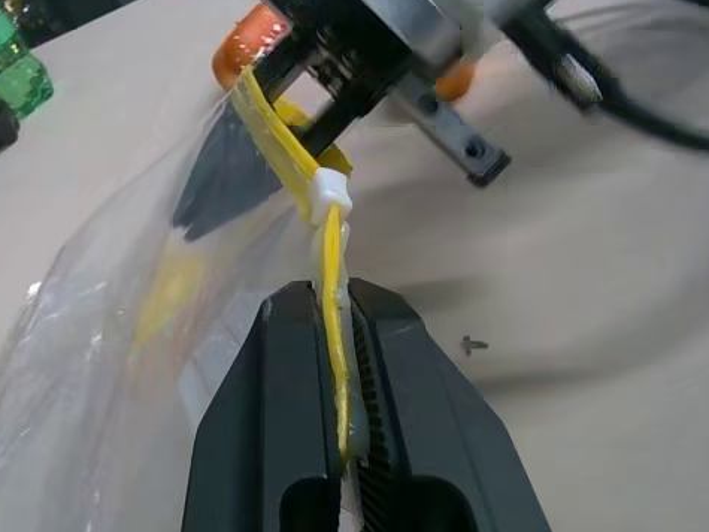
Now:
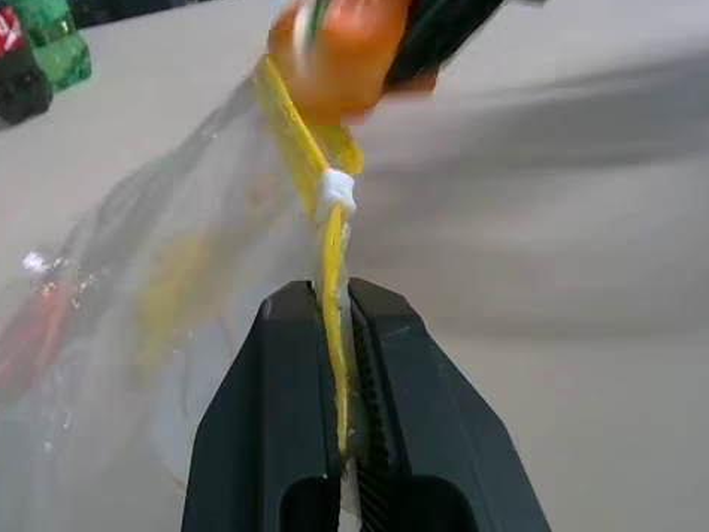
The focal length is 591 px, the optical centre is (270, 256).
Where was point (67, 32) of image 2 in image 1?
[19, 54]
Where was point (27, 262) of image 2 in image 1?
[25, 303]
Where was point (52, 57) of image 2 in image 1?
[10, 84]
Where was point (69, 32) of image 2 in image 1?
[21, 54]
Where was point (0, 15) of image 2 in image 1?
out of view
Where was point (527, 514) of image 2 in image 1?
on the gripper
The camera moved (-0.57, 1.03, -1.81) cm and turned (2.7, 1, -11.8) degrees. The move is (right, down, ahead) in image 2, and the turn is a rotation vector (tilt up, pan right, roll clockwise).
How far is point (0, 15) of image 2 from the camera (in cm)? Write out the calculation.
In image 1: out of view, so can't triangulate
Depth ≈ 49.3 cm
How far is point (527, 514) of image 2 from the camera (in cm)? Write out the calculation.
In image 1: it moves with the camera, so can't triangulate
Depth ≈ 5.9 cm
